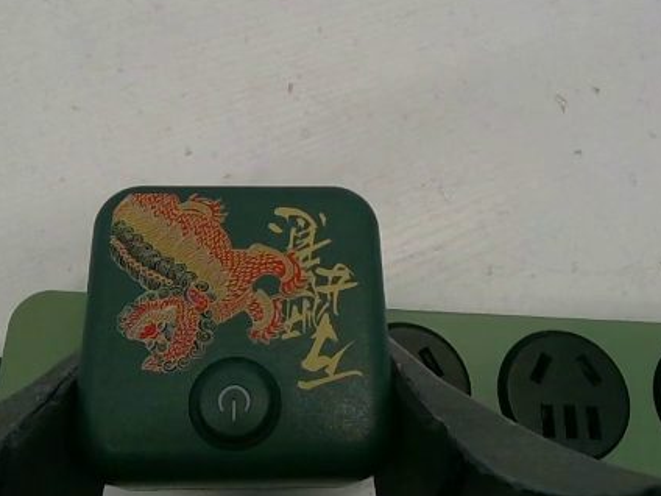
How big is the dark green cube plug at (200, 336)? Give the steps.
Physical size: about 5.5 cm
Endpoints: (84, 336), (385, 336)
Size in the image = 385 - 84 = 301 px
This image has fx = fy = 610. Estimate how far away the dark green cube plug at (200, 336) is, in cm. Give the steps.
Distance = focal length * physical size / size in the image = 610 * 5.5 / 301 = 11.1 cm
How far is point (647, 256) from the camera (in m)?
0.21
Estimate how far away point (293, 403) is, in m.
0.10
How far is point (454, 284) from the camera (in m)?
0.20
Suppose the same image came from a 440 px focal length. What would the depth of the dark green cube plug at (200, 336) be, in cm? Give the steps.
Distance = focal length * physical size / size in the image = 440 * 5.5 / 301 = 8.0 cm
